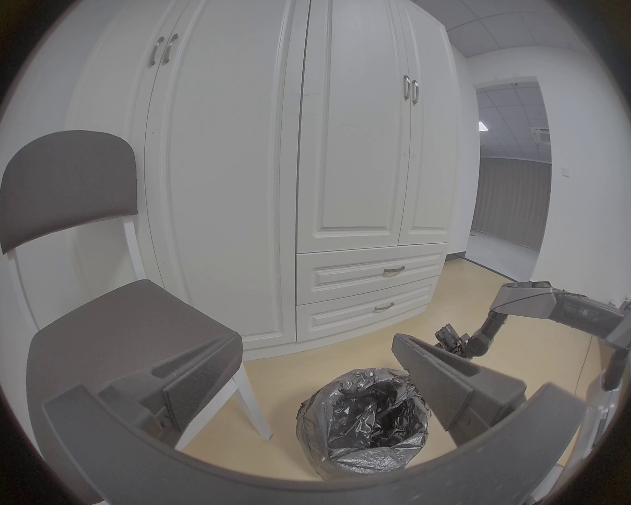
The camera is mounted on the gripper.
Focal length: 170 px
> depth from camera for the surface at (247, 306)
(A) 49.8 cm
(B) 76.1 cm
A
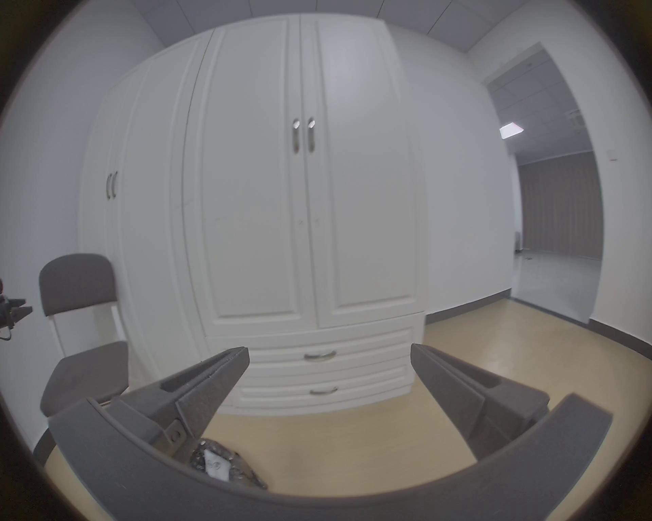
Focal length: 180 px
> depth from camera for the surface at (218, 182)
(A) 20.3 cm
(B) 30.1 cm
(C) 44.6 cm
C
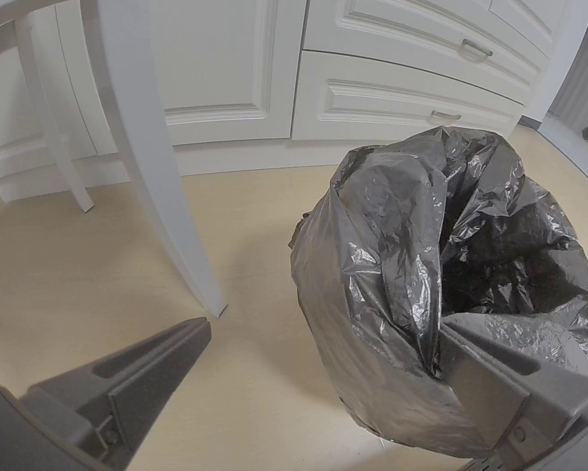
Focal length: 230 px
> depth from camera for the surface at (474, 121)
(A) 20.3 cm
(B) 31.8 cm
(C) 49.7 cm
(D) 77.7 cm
C
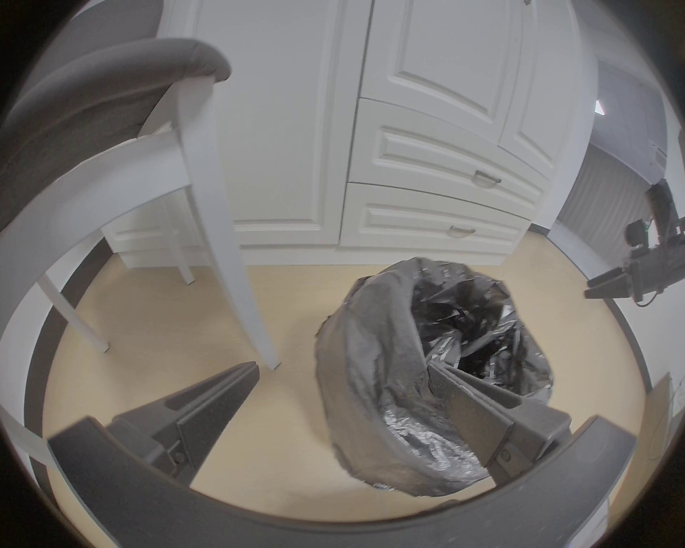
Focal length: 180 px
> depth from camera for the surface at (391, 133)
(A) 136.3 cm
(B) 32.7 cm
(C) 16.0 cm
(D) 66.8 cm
B
